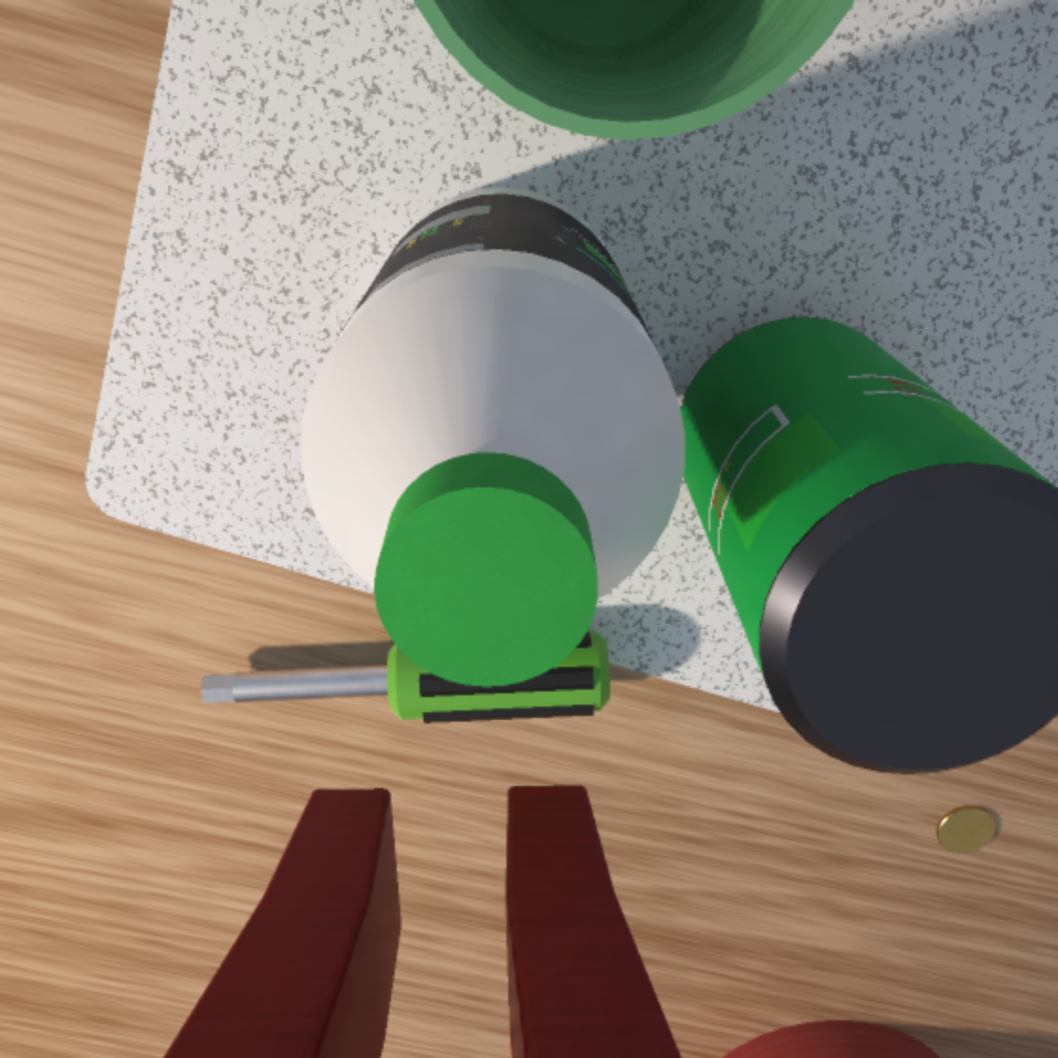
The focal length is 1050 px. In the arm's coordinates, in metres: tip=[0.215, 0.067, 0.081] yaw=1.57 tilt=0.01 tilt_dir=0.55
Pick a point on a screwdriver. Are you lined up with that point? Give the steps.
Screwdriver: at (433, 694)
Where the gripper would land: (471, 619)
Error right in the image ≈ -0.018 m
Error up in the image ≈ -0.084 m
Image right, in the arm's axes = (cos(yaw), sin(yaw)) = (cos(1.57), sin(1.57)) = (0.001, 1.000)
Image up, in the arm's axes = (-sin(yaw), cos(yaw)) = (-1.000, 0.001)
Move = error right * image right + error up * image up = -0.018 * (0.001, 1.000) + (-0.084) * (-1.000, 0.001) = (0.084, -0.018) m
New position = tip + move = (0.215, 0.067) + (0.084, -0.018) = (0.299, 0.049) m
Distance to move = sqrt(0.084^2 + (-0.018)^2) = 0.086 m
Lined up (within 0.02 m)? 0.086 >= 0.02, so no
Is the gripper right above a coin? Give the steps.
Coin: at (966, 830)
Where the gripper would land: (471, 619)
Error right in the image ≈ 0.160 m
Error up in the image ≈ -0.159 m
Image right, in the arm's axes = (cos(yaw), sin(yaw)) = (cos(1.57), sin(1.57)) = (0.001, 1.000)
Image up, in the arm's axes = (-sin(yaw), cos(yaw)) = (-1.000, 0.001)
Move = error right * image right + error up * image up = 0.160 * (0.001, 1.000) + (-0.159) * (-1.000, 0.001) = (0.159, 0.160) m
New position = tip + move = (0.215, 0.067) + (0.159, 0.160) = (0.374, 0.227) m
Distance to move = sqrt(0.159^2 + 0.160^2) = 0.226 m
Lined up (within 0.02 m)? 0.226 >= 0.02, so no
